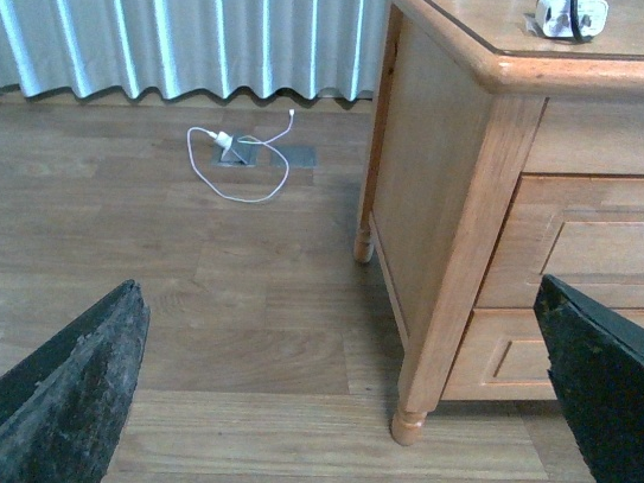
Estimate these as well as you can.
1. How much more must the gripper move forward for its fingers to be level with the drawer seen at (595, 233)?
~260 mm
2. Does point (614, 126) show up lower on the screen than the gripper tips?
no
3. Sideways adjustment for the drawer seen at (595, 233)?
right by 256 mm
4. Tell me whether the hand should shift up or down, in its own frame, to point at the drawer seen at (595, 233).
down
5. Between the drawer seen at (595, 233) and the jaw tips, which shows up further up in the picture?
the drawer seen at (595, 233)
